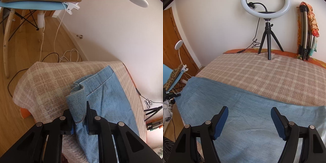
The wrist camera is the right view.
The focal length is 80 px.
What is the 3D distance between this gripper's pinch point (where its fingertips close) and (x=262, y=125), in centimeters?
8.4

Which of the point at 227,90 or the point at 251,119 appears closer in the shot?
the point at 251,119

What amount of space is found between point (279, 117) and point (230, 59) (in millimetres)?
489

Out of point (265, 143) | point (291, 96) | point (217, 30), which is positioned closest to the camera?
point (265, 143)

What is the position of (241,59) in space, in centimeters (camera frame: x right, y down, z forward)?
(-1.7, -12.7, 44.6)

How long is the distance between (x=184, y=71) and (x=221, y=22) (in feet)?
2.188

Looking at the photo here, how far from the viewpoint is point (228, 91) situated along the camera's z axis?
28.2 centimetres

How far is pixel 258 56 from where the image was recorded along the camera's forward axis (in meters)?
0.418

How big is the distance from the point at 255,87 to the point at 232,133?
16.6cm

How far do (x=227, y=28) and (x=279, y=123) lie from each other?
27.52 inches

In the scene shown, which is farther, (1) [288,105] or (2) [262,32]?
(2) [262,32]

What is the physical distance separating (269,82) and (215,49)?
85.0 centimetres

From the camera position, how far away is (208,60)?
1.208 meters

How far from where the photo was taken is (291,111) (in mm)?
163

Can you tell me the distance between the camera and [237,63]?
431 mm

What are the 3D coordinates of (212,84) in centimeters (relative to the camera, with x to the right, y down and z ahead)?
(-15.4, 1.3, 34.7)

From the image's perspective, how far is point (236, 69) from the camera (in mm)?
387

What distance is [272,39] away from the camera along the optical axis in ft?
1.311

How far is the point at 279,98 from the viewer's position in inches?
8.28

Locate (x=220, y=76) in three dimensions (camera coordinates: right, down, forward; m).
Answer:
(-0.126, -0.027, 0.389)

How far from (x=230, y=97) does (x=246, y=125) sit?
11.5 centimetres

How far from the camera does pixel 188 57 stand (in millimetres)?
1338

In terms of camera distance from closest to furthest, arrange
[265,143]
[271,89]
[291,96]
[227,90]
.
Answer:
[265,143] < [291,96] < [271,89] < [227,90]

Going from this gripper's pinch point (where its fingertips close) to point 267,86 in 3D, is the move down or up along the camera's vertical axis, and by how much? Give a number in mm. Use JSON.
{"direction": "up", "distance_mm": 29}

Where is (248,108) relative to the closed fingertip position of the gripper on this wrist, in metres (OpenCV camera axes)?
(0.003, 0.031, 0.088)

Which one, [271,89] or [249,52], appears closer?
[271,89]

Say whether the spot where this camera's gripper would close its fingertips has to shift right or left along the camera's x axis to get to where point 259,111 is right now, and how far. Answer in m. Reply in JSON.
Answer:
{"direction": "right", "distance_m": 0.033}
